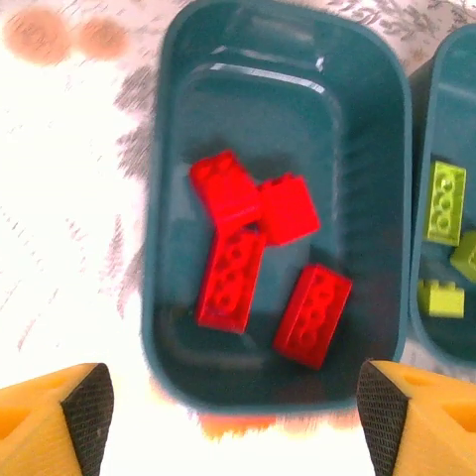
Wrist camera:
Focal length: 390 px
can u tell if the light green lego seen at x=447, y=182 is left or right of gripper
To line up with the light green lego seen at x=447, y=182, the gripper must shift right.
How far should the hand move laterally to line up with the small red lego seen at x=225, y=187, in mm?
Measured sideways from the fingers, the position of the small red lego seen at x=225, y=187 is 4 millimeters to the left.
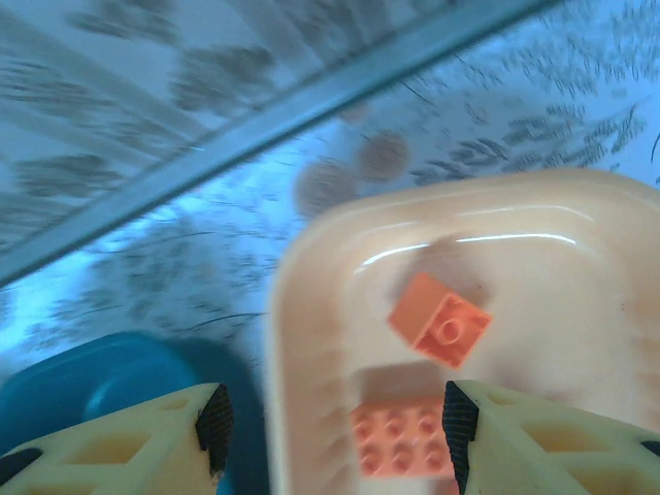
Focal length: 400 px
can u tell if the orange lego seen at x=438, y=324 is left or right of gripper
To line up with the orange lego seen at x=438, y=324, the gripper must shift right.
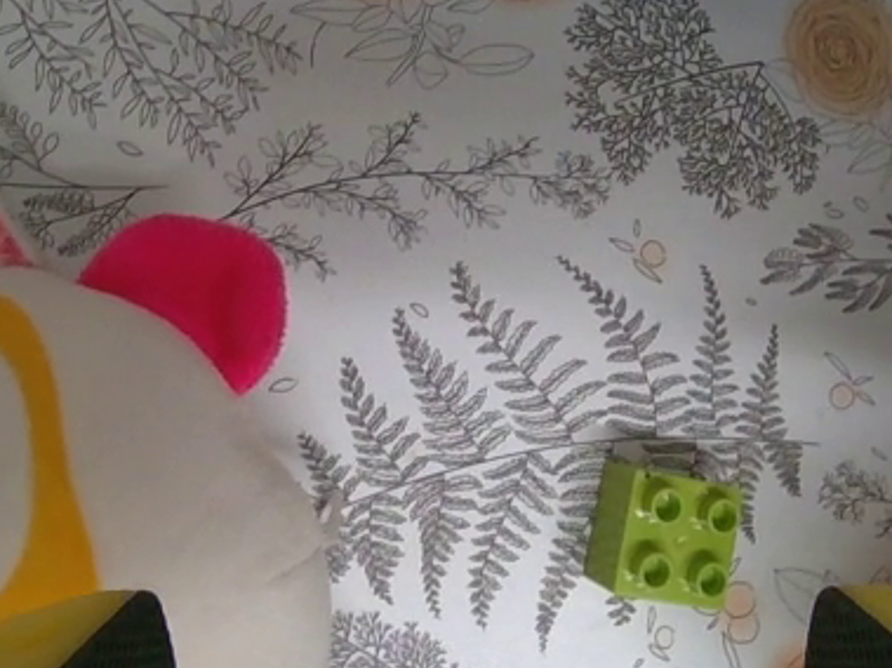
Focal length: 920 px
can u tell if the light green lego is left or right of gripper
To line up with the light green lego, the gripper must shift right.
